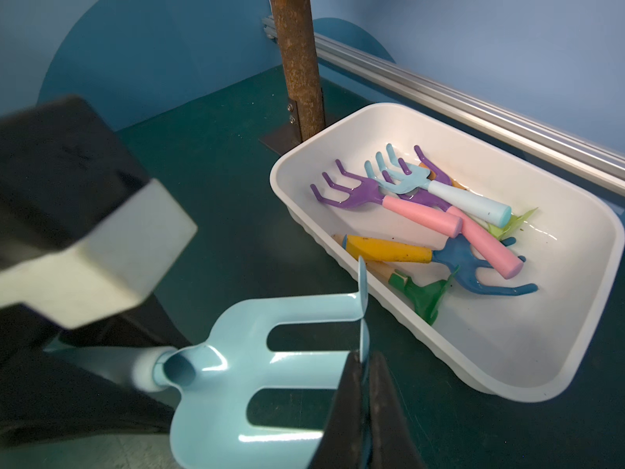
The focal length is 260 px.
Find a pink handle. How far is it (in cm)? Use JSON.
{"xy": [445, 223], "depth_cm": 32.2}
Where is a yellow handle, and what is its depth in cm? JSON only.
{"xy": [375, 249], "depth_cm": 31.0}
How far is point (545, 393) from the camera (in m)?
0.19
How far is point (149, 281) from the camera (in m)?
0.07
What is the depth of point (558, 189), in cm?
30.8
